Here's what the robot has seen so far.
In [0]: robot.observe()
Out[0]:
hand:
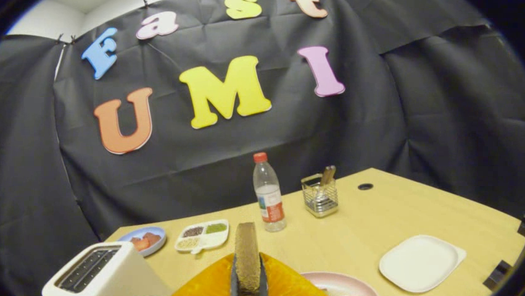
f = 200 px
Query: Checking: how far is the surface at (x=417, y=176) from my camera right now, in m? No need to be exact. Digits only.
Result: 0.87
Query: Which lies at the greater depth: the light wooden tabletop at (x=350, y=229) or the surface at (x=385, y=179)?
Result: surface at (x=385, y=179)
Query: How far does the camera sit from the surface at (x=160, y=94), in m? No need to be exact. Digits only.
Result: 0.80
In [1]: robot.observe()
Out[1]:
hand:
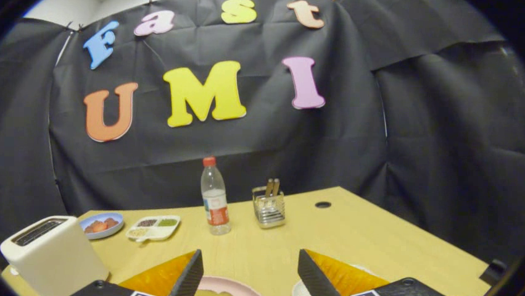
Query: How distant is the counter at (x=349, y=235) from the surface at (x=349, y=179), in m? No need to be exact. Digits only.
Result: 0.60
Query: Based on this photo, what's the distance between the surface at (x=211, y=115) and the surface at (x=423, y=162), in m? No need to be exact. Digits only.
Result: 1.01
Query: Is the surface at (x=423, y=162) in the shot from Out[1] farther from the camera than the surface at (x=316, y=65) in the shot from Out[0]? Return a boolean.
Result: false
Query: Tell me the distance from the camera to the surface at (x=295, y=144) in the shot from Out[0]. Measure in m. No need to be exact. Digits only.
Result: 0.89
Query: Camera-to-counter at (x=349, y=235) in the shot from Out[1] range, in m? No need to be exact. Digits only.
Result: 0.40
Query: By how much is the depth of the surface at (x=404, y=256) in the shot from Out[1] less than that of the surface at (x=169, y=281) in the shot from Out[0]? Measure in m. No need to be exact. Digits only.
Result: 0.04
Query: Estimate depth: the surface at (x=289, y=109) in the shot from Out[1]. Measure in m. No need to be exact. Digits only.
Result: 0.91
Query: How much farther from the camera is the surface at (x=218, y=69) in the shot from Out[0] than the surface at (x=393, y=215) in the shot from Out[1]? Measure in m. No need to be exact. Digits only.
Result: 0.39
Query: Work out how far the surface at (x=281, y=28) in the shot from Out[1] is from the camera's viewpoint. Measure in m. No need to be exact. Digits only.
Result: 0.89
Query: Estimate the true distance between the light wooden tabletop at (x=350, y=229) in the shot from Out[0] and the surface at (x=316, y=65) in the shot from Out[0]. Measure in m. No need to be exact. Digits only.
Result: 0.84
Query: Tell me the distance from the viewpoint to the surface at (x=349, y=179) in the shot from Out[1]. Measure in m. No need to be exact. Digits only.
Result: 0.95
